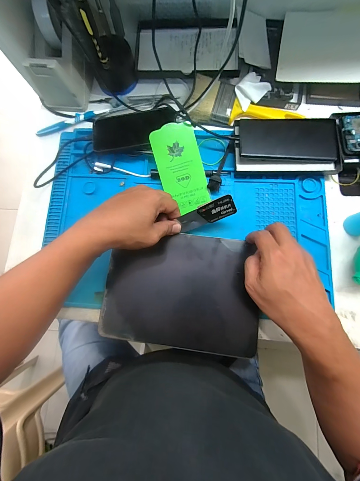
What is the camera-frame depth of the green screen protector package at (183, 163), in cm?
36.6
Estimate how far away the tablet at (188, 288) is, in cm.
34.4
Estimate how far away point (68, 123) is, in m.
0.41
